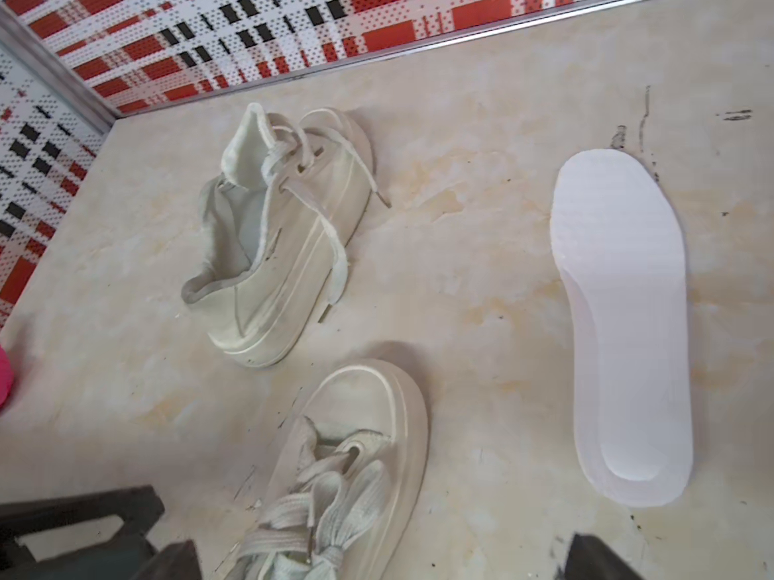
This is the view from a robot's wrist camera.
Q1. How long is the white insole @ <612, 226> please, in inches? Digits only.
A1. 9.7

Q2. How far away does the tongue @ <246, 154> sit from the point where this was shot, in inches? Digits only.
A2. 13.7

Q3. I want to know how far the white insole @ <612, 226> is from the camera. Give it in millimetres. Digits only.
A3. 320

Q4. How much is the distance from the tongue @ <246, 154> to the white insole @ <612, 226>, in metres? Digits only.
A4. 0.279

